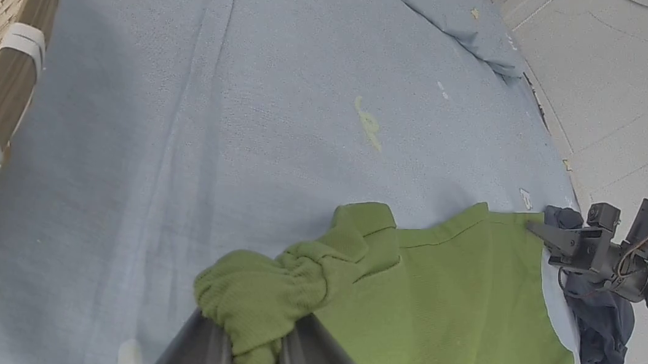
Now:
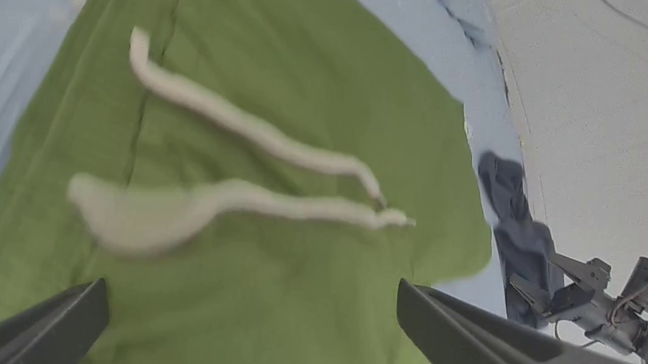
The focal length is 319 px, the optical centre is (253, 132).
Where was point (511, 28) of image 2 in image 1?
[531, 42]
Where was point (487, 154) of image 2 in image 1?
[547, 209]
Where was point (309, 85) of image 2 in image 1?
[404, 308]
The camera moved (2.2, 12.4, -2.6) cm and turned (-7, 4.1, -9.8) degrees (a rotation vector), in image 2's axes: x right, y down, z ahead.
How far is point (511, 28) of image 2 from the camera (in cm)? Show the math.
In image 1: (531, 42)
Lens distortion: too large to triangulate
Depth: about 97.9 cm
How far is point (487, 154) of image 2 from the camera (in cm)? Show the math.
In image 1: (547, 209)
Lens distortion: too large to triangulate
Depth: about 49.2 cm
